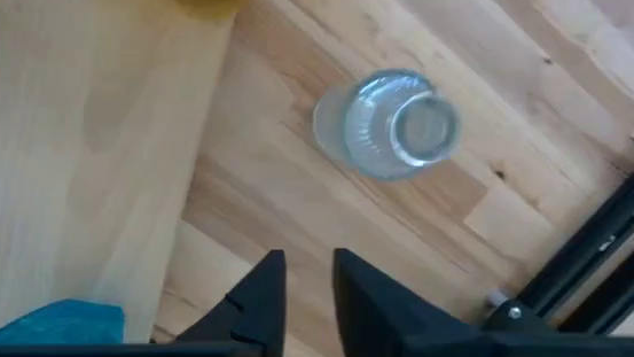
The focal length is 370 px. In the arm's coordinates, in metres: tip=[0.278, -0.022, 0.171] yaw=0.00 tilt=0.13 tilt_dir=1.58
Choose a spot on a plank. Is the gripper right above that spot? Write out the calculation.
Plank: at (49, 173)
Spot straight below the gripper: (288, 171)
Offset right in the image ~ -0.154 m
Offset up in the image ~ 0.007 m
Image right, in the arm's axes = (cos(yaw), sin(yaw)) = (cos(0.00), sin(0.00)) = (1.000, 0.000)
Image up, in the arm's axes = (-sin(yaw), cos(yaw)) = (0.000, 1.000)
Move = offset right * image right + offset up * image up = -0.154 * (1.000, 0.000) + 0.007 * (0.000, 1.000) = (-0.154, 0.007) m
Goal = tip + move = (0.278, -0.022) + (-0.154, 0.007) = (0.124, -0.015) m
Distance to move = sqrt((-0.154)**2 + 0.007**2) = 0.154 m
Lined up (within 0.02 m)? 0.154 >= 0.02, so no
